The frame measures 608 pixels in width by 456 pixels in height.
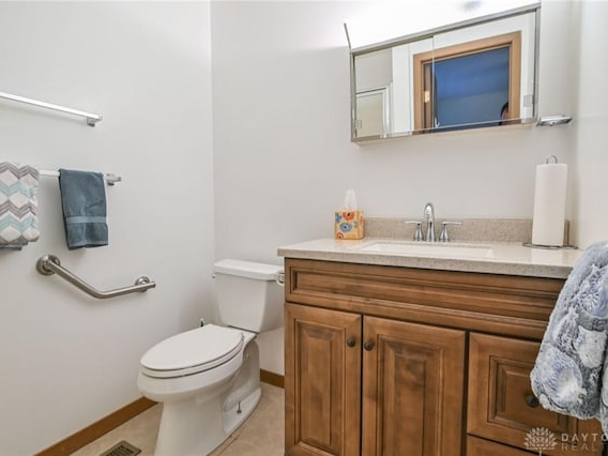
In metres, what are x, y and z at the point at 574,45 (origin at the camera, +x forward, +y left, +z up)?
(1.18, -0.98, 0.66)

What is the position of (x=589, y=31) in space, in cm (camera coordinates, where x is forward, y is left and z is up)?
(103, -90, 62)

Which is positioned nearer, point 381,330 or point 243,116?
point 381,330

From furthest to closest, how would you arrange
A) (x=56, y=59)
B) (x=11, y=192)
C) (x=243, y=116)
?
(x=243, y=116), (x=56, y=59), (x=11, y=192)

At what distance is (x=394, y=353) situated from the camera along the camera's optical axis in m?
1.04

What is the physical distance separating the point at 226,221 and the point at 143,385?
3.49ft

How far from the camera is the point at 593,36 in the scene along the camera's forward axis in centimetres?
99

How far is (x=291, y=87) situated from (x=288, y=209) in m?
0.68

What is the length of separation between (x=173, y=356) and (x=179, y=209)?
89 cm

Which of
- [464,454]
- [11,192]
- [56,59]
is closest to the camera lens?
[464,454]

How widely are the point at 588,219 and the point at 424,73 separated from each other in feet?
2.77

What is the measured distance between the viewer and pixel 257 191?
1946mm

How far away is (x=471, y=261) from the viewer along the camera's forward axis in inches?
36.1

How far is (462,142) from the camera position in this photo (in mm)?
1406

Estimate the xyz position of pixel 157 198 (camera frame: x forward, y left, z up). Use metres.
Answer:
(1.78, 0.81, 0.16)

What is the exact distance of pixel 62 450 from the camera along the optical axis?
1.38m

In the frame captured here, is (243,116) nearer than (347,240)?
No

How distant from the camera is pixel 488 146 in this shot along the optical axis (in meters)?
1.36

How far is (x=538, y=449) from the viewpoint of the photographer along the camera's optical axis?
0.86 meters

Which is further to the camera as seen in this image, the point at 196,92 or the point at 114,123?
the point at 196,92

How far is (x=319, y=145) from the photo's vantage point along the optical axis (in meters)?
1.74

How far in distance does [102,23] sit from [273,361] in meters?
1.97

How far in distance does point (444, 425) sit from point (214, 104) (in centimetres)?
204
